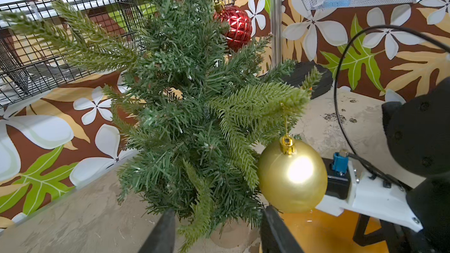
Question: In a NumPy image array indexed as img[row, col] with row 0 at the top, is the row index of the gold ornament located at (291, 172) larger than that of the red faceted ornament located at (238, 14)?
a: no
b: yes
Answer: b

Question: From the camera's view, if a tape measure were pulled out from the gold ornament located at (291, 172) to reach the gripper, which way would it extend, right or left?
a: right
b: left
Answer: b

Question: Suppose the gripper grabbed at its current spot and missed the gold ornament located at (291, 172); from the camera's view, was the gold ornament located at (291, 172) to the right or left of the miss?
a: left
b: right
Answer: b

